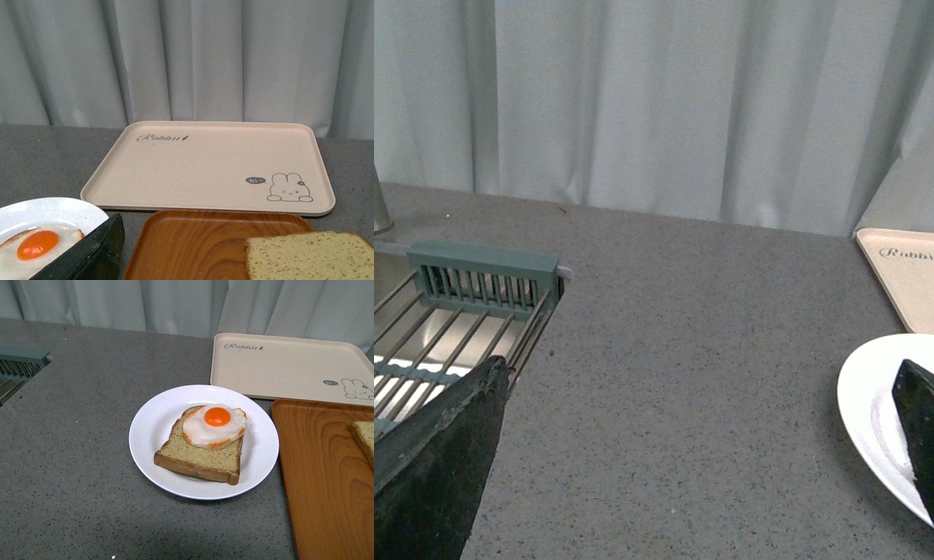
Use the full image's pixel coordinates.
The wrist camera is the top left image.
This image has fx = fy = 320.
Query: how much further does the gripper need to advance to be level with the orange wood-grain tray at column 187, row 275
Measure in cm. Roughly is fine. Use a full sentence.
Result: The forward offset of the orange wood-grain tray at column 187, row 275 from the gripper's fingertips along the gripper's pointing direction is 17 cm.
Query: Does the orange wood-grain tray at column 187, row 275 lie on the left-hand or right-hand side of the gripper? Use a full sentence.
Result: With respect to the fingers, the orange wood-grain tray at column 187, row 275 is located on the left.
